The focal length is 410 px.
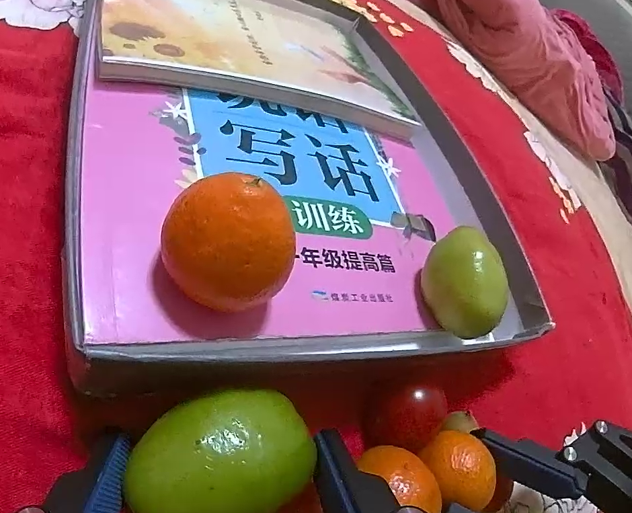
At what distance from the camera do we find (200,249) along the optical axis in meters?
0.107

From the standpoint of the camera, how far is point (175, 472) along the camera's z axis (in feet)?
0.270

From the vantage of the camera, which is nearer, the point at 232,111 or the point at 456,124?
the point at 232,111

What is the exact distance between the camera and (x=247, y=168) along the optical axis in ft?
0.583

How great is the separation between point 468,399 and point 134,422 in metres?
0.155

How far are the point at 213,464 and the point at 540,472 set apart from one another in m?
0.138

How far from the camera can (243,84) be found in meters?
0.201

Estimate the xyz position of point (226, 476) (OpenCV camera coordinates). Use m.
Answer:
(-0.019, 0.051, 0.085)

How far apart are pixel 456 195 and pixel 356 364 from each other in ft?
0.581

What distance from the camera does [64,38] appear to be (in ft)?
0.561

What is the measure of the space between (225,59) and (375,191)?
0.106 metres

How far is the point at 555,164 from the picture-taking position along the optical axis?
461 millimetres

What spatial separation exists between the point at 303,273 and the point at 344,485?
0.089 m

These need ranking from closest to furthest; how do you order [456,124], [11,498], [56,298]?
1. [11,498]
2. [56,298]
3. [456,124]

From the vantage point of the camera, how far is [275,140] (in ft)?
0.654

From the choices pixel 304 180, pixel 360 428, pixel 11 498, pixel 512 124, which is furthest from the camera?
pixel 512 124

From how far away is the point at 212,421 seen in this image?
0.092 metres

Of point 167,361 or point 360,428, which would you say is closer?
point 167,361

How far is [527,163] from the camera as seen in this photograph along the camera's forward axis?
0.402 metres

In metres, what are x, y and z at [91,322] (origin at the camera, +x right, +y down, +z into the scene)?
(-0.064, 0.018, 0.105)

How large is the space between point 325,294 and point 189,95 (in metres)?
0.116

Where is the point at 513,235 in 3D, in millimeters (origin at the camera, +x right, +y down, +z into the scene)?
(119, -17, 229)

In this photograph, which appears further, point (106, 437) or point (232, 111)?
point (232, 111)
